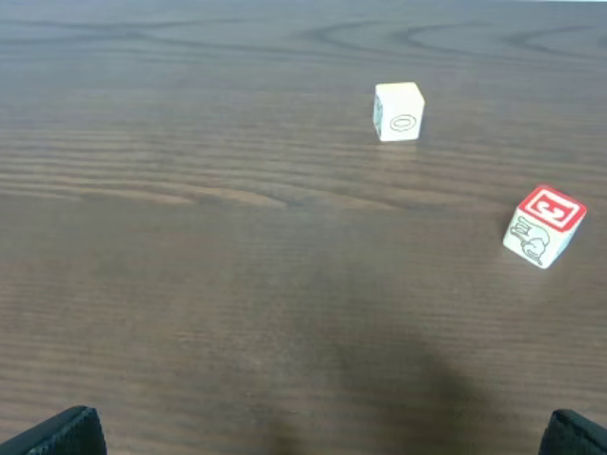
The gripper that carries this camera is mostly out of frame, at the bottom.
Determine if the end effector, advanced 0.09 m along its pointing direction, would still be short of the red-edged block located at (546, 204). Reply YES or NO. YES.
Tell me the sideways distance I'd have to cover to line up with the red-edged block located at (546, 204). 0.130 m right.
